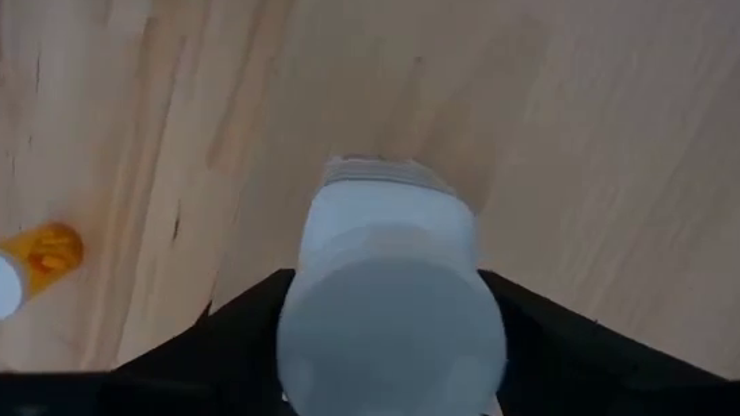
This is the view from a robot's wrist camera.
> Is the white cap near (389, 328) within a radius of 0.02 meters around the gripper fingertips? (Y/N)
N
